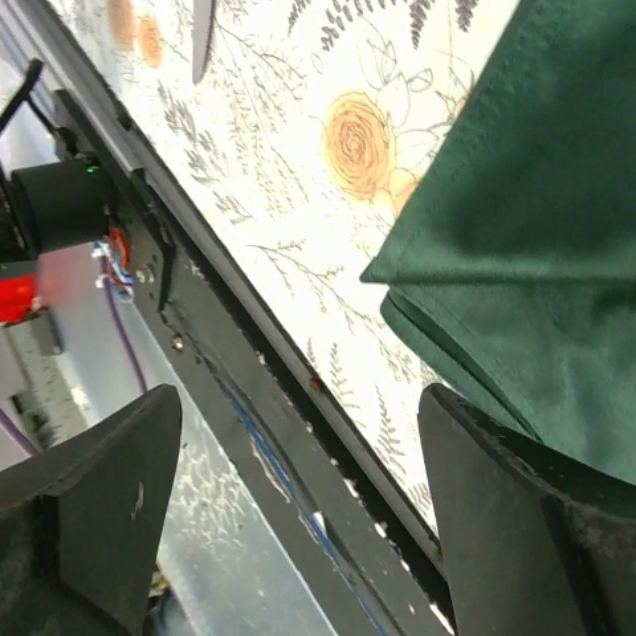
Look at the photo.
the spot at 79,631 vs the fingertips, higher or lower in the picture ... lower
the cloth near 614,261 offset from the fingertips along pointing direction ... 1.7 centimeters
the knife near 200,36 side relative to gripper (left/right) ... left
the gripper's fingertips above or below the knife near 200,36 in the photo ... below
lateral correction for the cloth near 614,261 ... right
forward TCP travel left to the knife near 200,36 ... 20.3 centimeters
